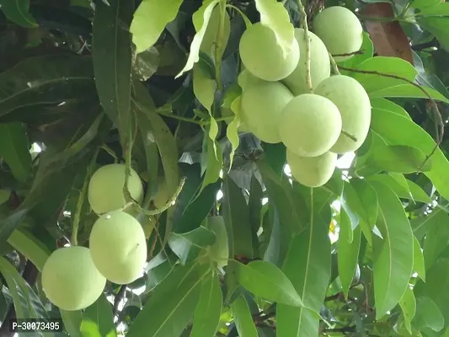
The physical length of the unripe mango located at x=348, y=109 comes to roughly 82 mm.
Of the mango cluster located at x=294, y=98 and the fruit stalk located at x=82, y=200, the more distant from the viewpoint is the fruit stalk.
The mango cluster located at x=294, y=98 has a width of 173 mm.
Measured across, the green leaf located at x=391, y=251 comes to 52 mm.
